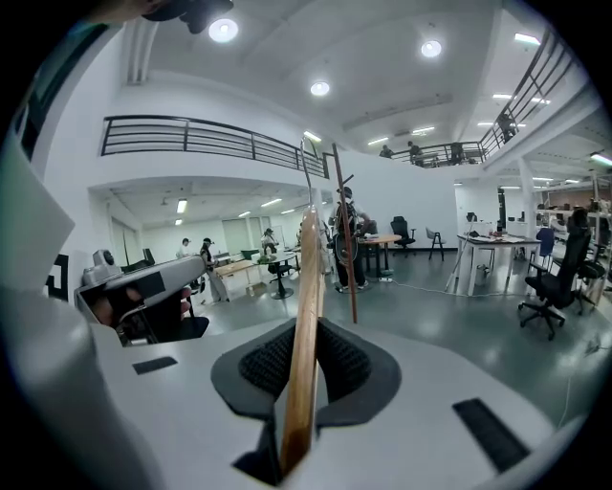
Compute the depth of the spot at pixel <240, 275> in camera coordinates. Measure in m. Digits only.
4.51
Work out how far the spot at pixel <391, 247> is from the camera's viewpoint. Measure in m. Digits only.
4.87
Estimate, in the real 3D scene, the distance from the spot at pixel <362, 171> to the spot at pixel <260, 300>. Measure in m. Digits only.
5.14
Range to the spot at pixel <260, 300>? Measure in m. Digits only.
2.94
please estimate depth for the spot at pixel <360, 311>
Measure in m. Digits only.
1.87
So how far away from us is the spot at pixel <314, 170> in this picture? Measure in m. Digits only.
4.81
Give an estimate of the distance between the spot at pixel <291, 301> and the spot at pixel <360, 311>. Measure in m. Digits only.
1.31
